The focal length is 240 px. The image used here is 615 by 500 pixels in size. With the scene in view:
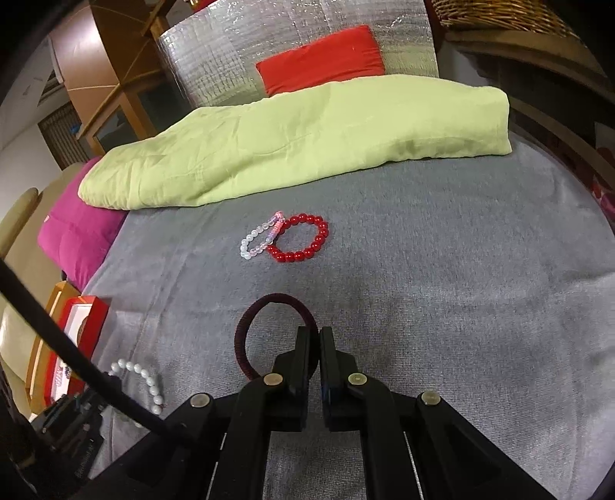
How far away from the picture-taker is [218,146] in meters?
0.315

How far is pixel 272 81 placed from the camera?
2.027ft

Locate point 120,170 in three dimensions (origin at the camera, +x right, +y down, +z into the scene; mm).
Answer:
(-399, -209, 339)

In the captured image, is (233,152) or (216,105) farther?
(216,105)

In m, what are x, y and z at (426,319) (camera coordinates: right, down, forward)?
(0.082, 0.035, 0.152)

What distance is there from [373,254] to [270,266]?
0.097 m

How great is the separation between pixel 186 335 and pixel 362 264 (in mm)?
180

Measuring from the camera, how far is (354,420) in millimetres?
63

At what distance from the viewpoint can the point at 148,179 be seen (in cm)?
33.5

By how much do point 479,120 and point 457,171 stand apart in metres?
0.087

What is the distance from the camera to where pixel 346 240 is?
0.719 feet

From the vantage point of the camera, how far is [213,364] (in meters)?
0.176

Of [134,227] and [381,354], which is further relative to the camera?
[134,227]

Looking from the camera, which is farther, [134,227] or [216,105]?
[216,105]

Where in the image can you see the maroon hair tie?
[261,330]

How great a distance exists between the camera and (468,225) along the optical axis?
7.45 inches

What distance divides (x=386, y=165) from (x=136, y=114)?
941 mm

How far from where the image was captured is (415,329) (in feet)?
0.494
